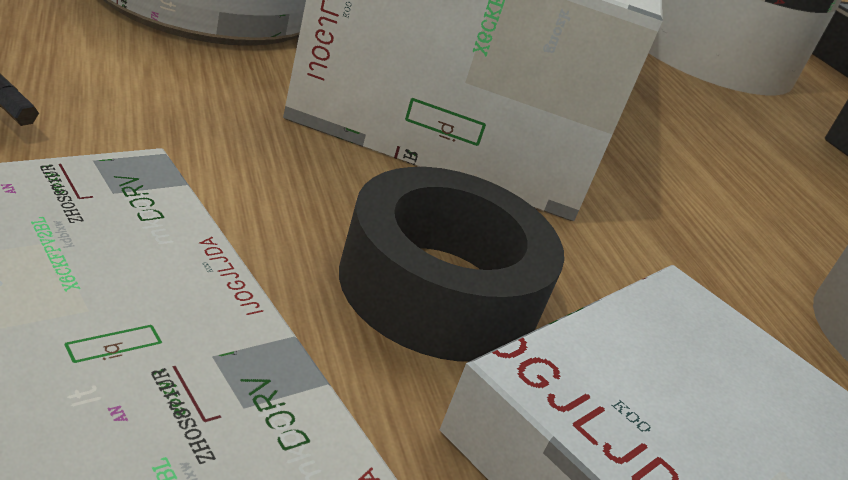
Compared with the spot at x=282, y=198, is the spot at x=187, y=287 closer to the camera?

Yes.

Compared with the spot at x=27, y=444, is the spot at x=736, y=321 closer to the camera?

No.

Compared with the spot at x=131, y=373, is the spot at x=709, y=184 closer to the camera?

No.

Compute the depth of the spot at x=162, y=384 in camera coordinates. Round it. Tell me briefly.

Approximately 0.13 meters.

